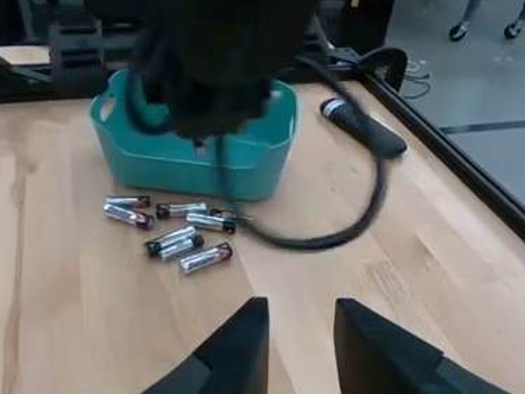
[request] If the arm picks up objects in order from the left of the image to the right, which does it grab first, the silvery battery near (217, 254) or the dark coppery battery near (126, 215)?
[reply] the dark coppery battery
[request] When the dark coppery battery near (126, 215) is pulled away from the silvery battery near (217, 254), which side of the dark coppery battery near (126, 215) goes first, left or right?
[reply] left
